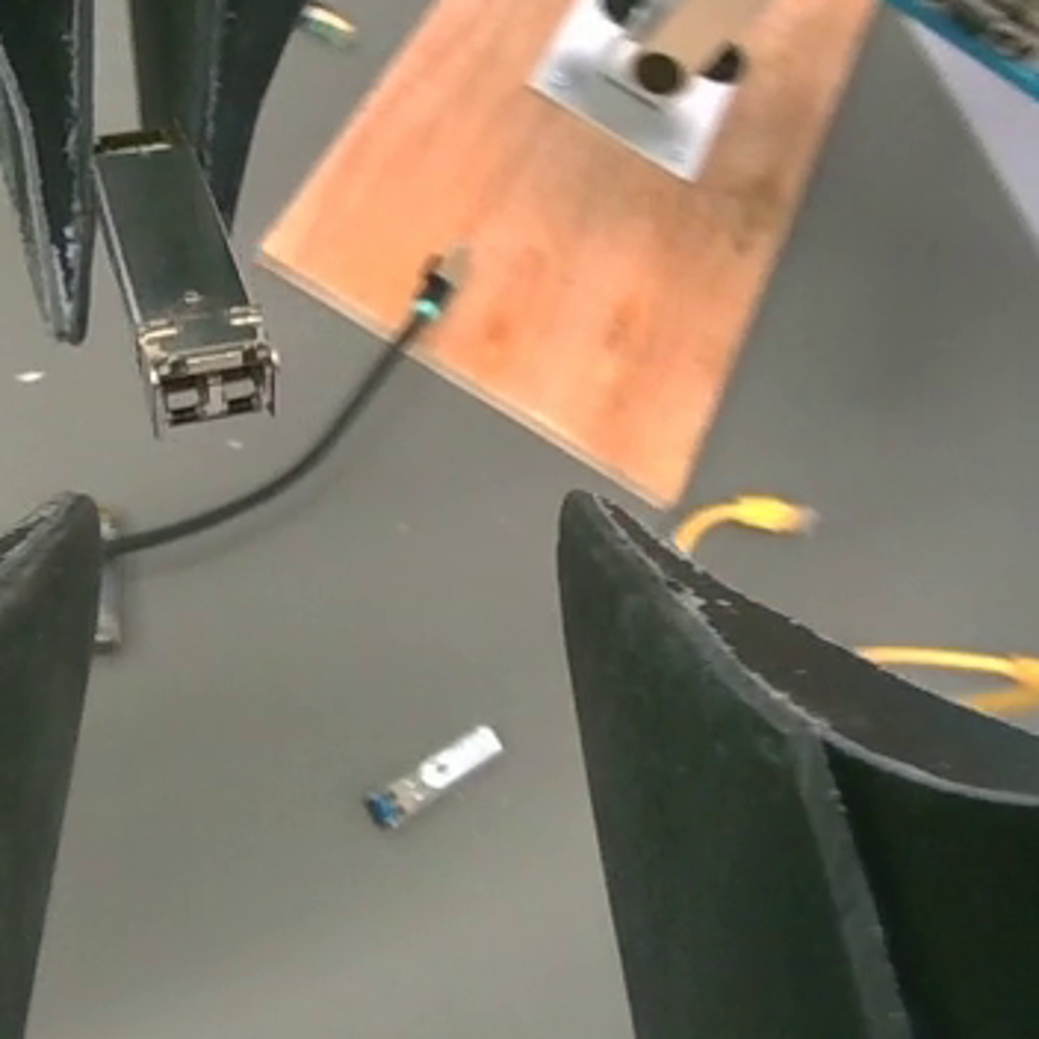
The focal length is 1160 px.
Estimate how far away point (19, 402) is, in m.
0.477
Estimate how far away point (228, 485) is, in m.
0.485
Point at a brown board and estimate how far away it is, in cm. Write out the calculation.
Pixel: (603, 317)
Endpoints: (417, 32), (777, 254)
Apparent size = √((777 − 417)² + (254 − 32)²) = 423 px
Real size ≈ 22.1 cm
Distance from the camera = focal length × real size / apparent size = 1160 × 22.1 / 423 = 60.6 cm
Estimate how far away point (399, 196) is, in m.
0.556
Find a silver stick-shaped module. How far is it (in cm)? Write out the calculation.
Pixel: (211, 364)
Endpoints: (122, 292), (234, 263)
Apparent size = √((234 − 122)² + (292 − 263)²) = 116 px
Real size ≈ 1.3 cm
Distance from the camera = focal length × real size / apparent size = 1160 × 1.3 / 116 = 13.0 cm
